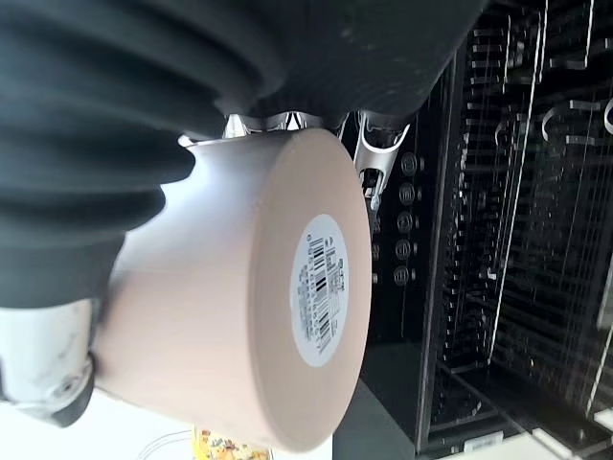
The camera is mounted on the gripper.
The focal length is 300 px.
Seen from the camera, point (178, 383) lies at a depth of 7.7cm.
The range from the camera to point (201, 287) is 7.2cm.
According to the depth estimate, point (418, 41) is 6.3cm from the camera.
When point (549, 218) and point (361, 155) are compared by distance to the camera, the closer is point (361, 155).
